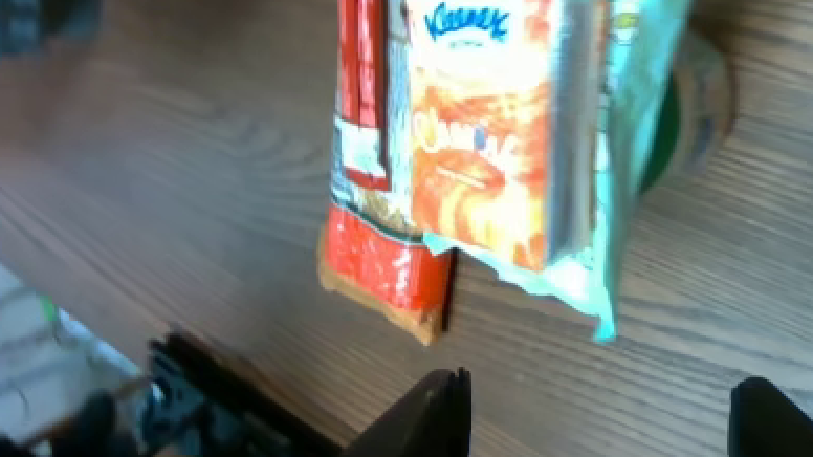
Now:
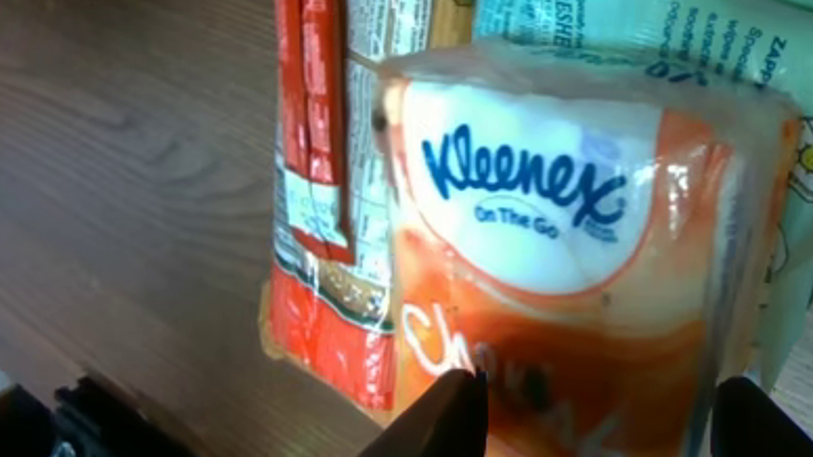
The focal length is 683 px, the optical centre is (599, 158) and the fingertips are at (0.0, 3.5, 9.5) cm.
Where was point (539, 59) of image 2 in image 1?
out of view
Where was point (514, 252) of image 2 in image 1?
[465, 60]
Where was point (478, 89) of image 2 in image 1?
out of view
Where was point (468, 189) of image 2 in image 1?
[445, 33]
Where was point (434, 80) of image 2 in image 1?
out of view
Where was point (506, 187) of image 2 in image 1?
[461, 27]
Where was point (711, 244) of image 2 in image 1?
[548, 41]
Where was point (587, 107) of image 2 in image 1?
out of view
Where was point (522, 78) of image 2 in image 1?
out of view
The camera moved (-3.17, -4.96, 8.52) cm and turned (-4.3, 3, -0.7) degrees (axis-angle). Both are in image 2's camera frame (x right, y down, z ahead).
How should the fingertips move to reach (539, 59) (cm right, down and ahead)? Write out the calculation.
In image 1: out of view, so can't triangulate
Depth ≈ 9.4 cm
Right of the camera = (x − centre x) × depth ÷ focal length = (539 − 599) × 9.4 ÷ 683 = -0.8 cm
Down from the camera = (y − centre y) × depth ÷ focal length = (59 − 158) × 9.4 ÷ 683 = -1.4 cm
From the fingertips = (right, down, depth) − fingertips = (-0.8, -1.4, 9.4) − (0.0, 3.5, 9.5) = (-0.8, -4.9, -0.1) cm
If I closed now, would that point be between the fingertips? no
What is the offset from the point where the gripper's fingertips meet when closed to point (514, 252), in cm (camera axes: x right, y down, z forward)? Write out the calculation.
In image 1: (465, 60)
Lens distortion: small
With the camera's turn undone = (465, 60) rotated by (4.3, -3, 0.7) degrees = (427, 4)
Parallax in y = 4 − 252 = -248 px
Pixels from centre = 4 − 158 = -154 px
Depth = (focal length × move down − pixels from centre × move ahead) ÷ parallax = (683 × (-4.96) − (-154) × 8.52) ÷ (-248) = (-3387.68 − (-1312.08)) ÷ (-248) = -2075.6 ÷ (-248) = 8.4 cm
Right of the camera = (x − centre x) × depth ÷ focal length = (514 − 599) × 8.4 ÷ 683 = -1.0 cm
Down from the camera = (y − centre y) × depth ÷ focal length = (252 − 158) × 8.4 ÷ 683 = 1.2 cm
From the fingertips = (right, down, depth) − fingertips = (-1.0, 1.2, 8.4) − (0.0, 3.5, 9.5) = (-1.0, -2.3, -1.1) cm
If I closed now, would that point be between the fingertips? no
